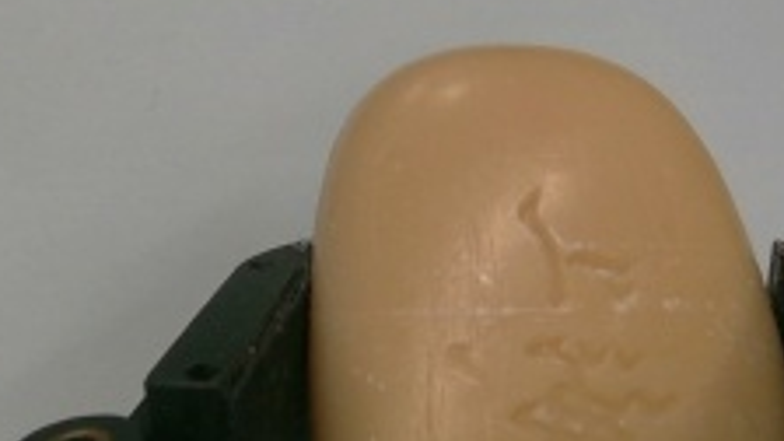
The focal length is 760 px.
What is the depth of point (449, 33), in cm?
23.7
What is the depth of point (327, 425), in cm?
8.3
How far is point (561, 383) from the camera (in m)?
0.080
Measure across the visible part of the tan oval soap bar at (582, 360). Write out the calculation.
True size ~ 5.4 cm
Opposite edges: (313, 360), (782, 360)
Size in pixels = 782 - 313 = 469 px
